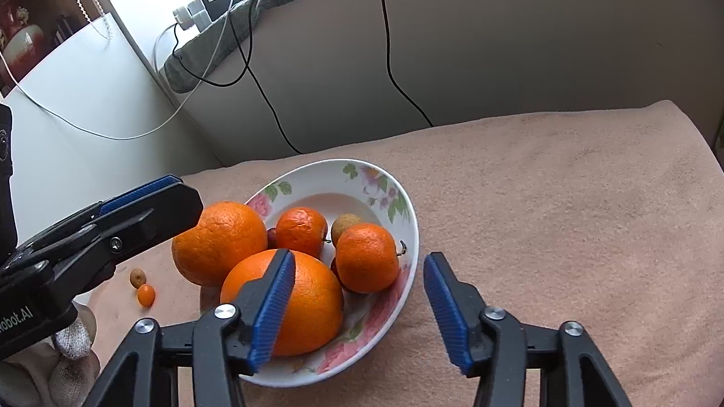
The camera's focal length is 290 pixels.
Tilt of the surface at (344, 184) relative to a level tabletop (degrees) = 32
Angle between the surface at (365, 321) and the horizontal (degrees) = 31
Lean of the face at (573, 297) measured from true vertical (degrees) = 90
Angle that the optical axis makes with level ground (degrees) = 44
